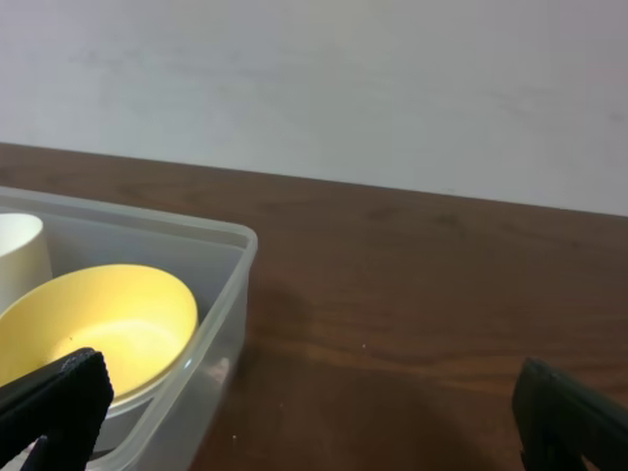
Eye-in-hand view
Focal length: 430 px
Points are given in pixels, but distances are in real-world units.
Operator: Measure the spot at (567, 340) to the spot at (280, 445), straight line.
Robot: 0.256 meters
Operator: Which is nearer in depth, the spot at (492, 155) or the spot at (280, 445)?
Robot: The spot at (280, 445)
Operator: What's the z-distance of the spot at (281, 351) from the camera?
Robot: 0.331 meters
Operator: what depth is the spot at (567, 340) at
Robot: 0.360 meters
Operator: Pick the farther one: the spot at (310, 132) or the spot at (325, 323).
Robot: The spot at (310, 132)
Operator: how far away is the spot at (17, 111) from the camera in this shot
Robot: 0.630 meters
